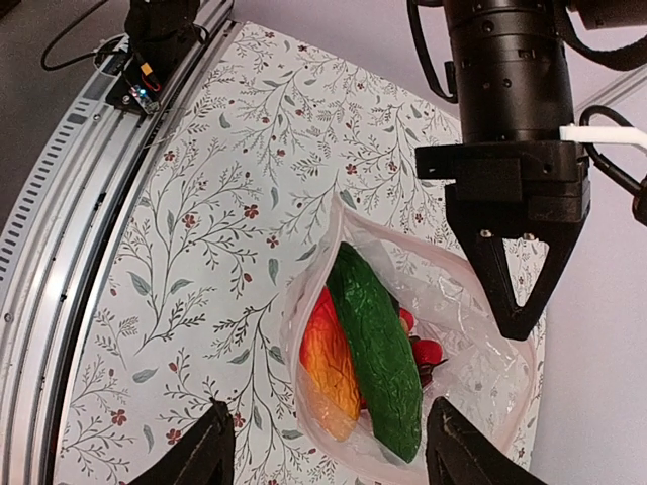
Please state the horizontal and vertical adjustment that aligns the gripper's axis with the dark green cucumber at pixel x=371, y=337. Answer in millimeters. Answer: right 26 mm / down 45 mm
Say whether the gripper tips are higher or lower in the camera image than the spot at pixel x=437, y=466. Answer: higher
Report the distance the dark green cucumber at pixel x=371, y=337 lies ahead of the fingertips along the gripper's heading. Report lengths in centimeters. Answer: approximately 8.7 cm
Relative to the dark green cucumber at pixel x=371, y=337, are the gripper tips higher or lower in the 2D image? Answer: lower
